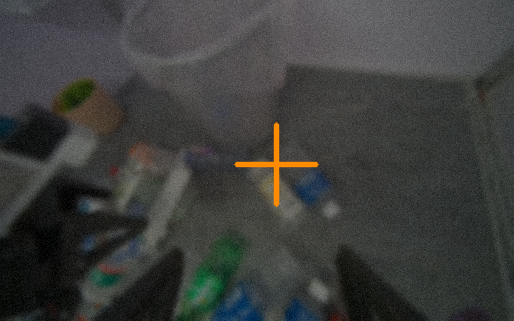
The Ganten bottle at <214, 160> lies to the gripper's left.
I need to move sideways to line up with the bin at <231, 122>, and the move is 5.3 centimeters left.
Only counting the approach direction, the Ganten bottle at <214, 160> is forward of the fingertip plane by 31.9 centimeters.
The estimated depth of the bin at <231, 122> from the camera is 36.4 centimeters.
